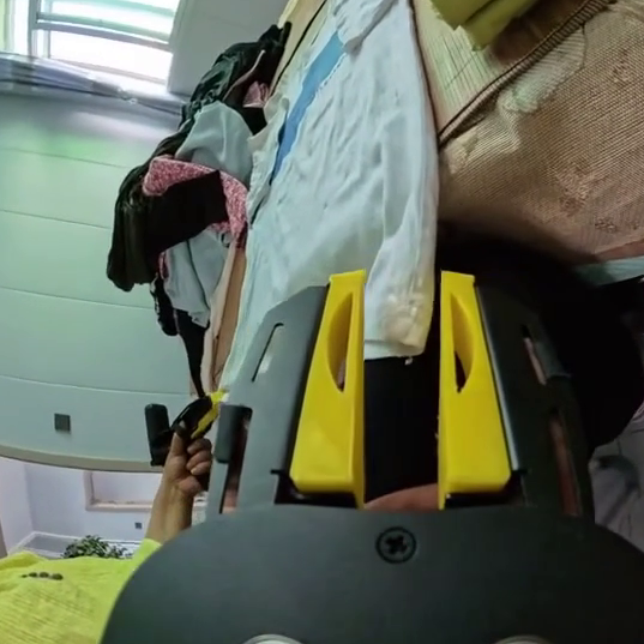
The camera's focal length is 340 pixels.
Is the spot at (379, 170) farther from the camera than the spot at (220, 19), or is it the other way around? the spot at (220, 19)
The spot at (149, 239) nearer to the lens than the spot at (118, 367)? yes
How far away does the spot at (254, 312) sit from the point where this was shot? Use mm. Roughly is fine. 595mm
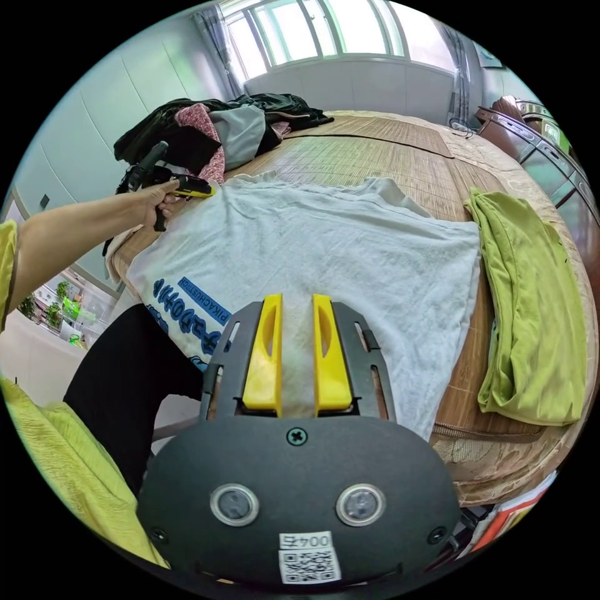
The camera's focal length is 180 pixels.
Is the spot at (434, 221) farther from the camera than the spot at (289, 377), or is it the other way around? the spot at (434, 221)
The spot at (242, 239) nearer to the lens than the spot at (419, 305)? no
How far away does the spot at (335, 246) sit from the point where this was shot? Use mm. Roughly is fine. 217mm
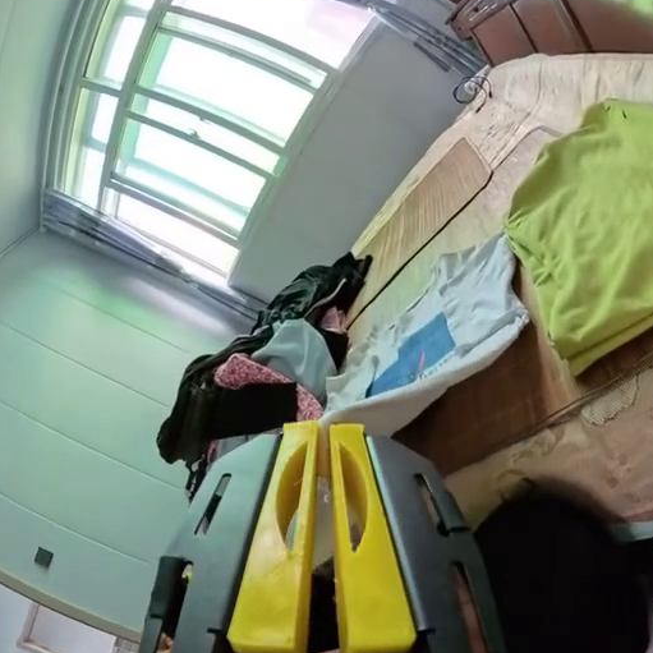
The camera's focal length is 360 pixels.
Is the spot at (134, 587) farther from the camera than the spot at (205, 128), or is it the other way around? the spot at (205, 128)
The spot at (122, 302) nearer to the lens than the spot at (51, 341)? no
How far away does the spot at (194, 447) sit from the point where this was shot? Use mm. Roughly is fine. 1216mm
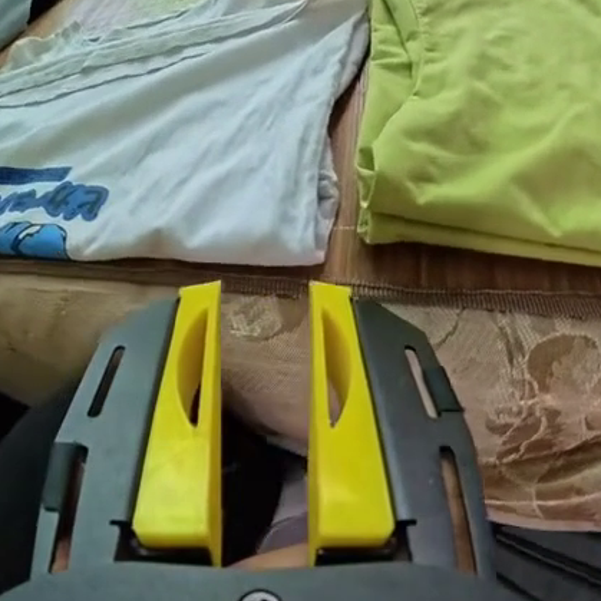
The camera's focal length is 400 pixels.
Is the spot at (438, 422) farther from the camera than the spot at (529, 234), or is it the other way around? the spot at (529, 234)
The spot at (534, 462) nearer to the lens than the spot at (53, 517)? no
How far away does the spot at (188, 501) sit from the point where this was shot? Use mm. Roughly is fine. 62mm
